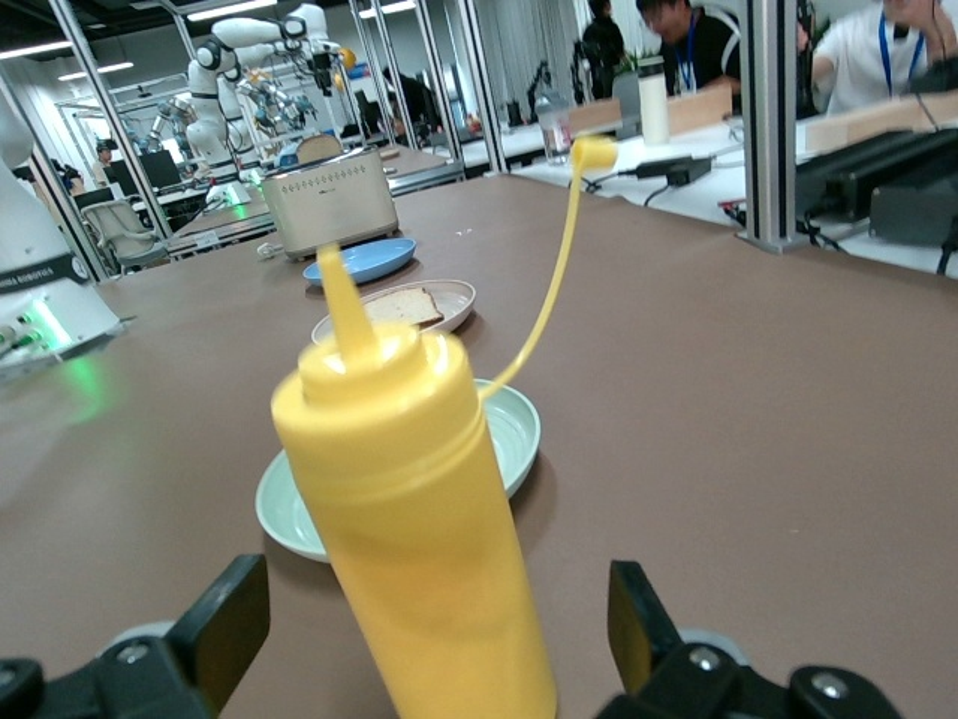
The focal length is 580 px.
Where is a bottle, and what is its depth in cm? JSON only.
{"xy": [380, 420], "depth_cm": 14.7}
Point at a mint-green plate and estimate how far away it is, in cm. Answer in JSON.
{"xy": [511, 412], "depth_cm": 43.2}
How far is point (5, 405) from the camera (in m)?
0.779
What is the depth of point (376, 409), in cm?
14.7
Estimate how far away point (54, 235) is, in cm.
94.8
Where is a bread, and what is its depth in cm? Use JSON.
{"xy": [410, 306], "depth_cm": 71.0}
